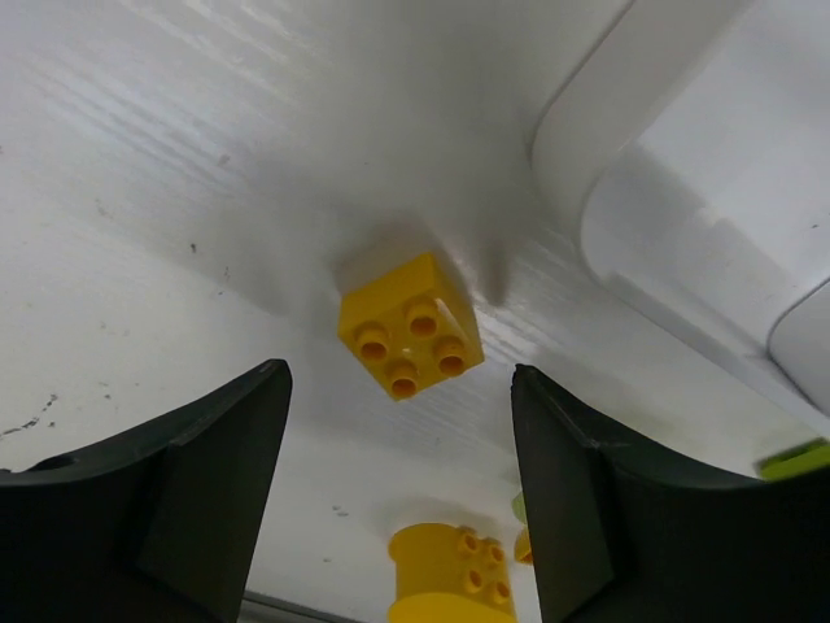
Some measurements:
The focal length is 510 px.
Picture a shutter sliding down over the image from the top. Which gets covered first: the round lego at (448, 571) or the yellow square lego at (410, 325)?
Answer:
the yellow square lego
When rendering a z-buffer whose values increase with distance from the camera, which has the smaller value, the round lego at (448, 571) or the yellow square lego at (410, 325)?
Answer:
the yellow square lego
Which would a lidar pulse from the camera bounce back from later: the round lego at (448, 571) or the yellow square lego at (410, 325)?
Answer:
the round lego
